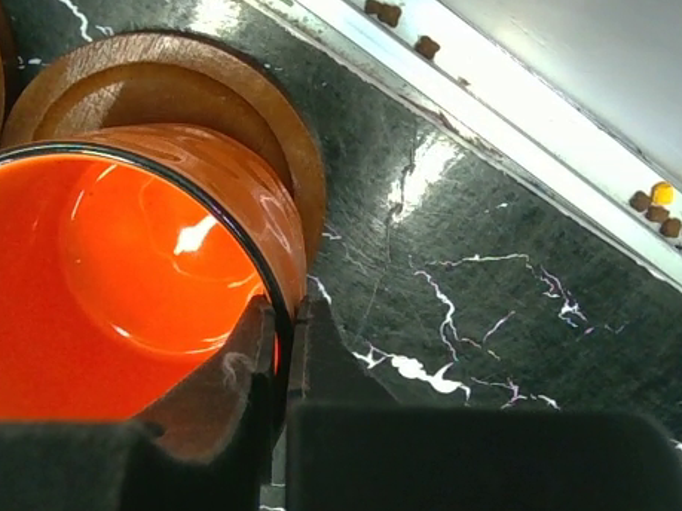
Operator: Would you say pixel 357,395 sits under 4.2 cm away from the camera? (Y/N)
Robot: N
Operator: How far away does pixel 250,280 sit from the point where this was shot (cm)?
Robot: 18.8 cm
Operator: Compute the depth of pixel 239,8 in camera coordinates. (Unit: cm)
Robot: 19.8 cm
